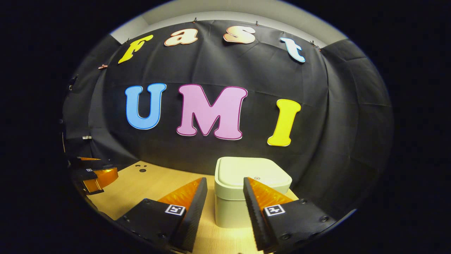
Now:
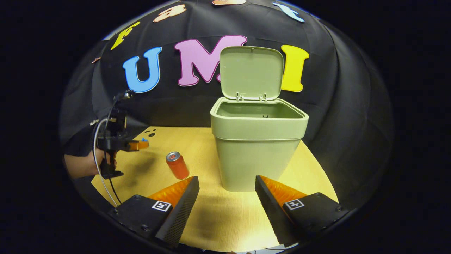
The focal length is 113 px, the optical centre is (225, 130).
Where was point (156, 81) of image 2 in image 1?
[156, 122]
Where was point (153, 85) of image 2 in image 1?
[152, 125]
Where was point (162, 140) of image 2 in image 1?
[154, 178]
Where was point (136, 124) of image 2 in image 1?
[127, 155]
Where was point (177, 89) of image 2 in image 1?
[174, 135]
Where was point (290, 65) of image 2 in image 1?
[282, 120]
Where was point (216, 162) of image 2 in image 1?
[208, 207]
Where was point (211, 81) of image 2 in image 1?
[208, 135]
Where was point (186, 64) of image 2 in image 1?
[187, 113]
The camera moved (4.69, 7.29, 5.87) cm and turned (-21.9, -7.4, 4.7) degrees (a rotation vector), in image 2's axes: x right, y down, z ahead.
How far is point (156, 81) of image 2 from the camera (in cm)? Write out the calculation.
Match in image 1: (156, 122)
Lens distortion: too large to triangulate
Estimated depth ~ 49.1 cm
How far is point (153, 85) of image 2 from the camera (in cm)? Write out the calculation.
Match in image 1: (152, 125)
Lens distortion: too large to triangulate
Estimated depth ~ 50.0 cm
